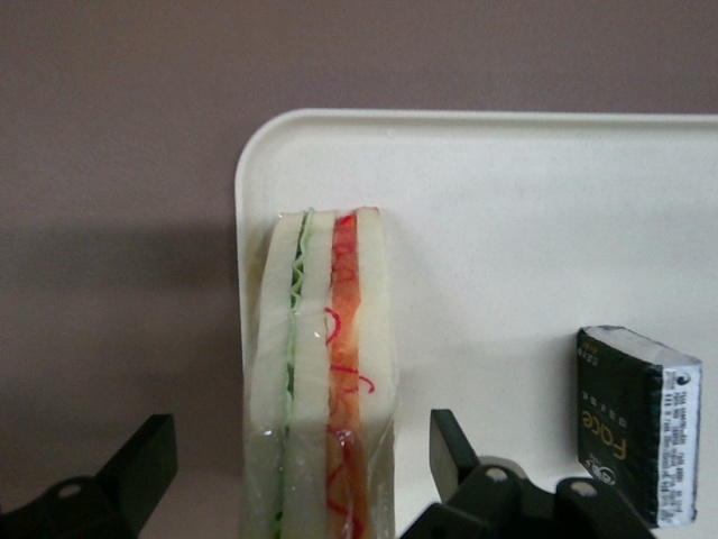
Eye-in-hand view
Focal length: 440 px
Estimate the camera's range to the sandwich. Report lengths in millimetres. Roughly 135 mm.
